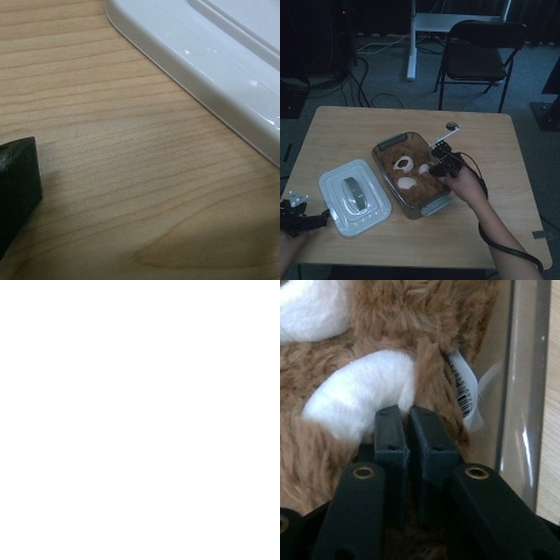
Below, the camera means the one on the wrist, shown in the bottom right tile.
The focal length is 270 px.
1. need distance the white paw at (362, 391) to the surface at (540, 510)
A. 1.6 cm
B. 7.3 cm
C. 15.7 cm
D. 3.4 cm
C.
2. What's the camera depth reading for the surface at (540, 510)?
A. 19.7 cm
B. 39.8 cm
C. 28.0 cm
A.
3. which is deeper the surface at (550, 412) or the white paw at (362, 391)
A. the white paw at (362, 391)
B. the surface at (550, 412)
B.
4. Find the distance between the surface at (511, 324) and the camera.
A. 13.2 cm
B. 21.9 cm
C. 8.0 cm
B.
5. In terms of depth, which comes first from the camera: the surface at (343, 517) or the surface at (558, 497)?
A. the surface at (343, 517)
B. the surface at (558, 497)
A.
6. Compare the depth of the surface at (367, 486) and the surface at (504, 324). Which is farther?
A. the surface at (504, 324)
B. the surface at (367, 486)
A.
